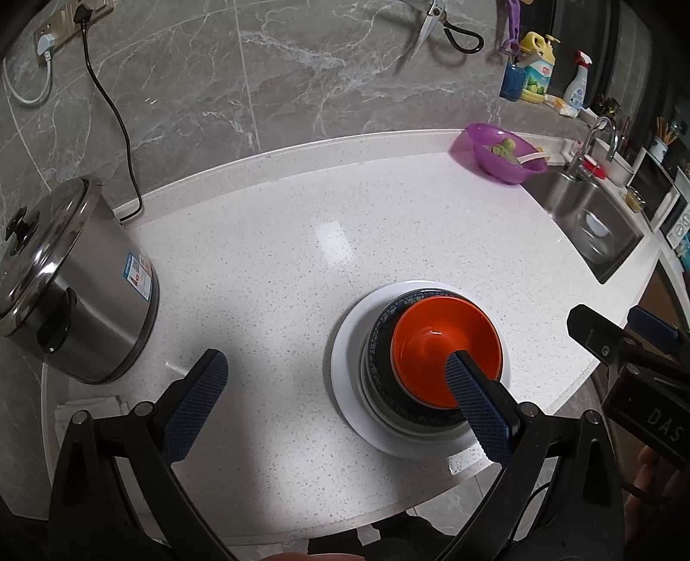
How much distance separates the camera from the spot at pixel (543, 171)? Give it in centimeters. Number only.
43.7

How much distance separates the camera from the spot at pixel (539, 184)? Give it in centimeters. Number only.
68.6

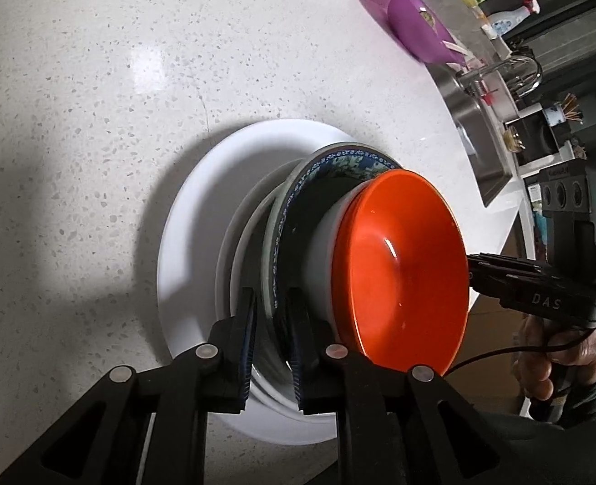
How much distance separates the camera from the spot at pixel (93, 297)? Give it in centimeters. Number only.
11.1

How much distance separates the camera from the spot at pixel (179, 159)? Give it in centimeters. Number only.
14.9

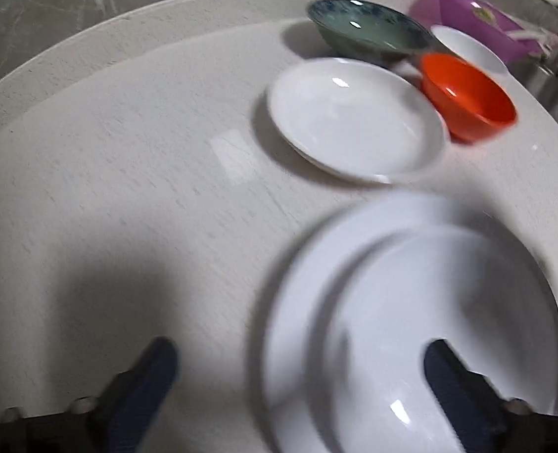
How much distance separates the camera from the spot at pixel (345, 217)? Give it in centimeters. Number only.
20.0

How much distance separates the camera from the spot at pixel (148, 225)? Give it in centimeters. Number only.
19.7

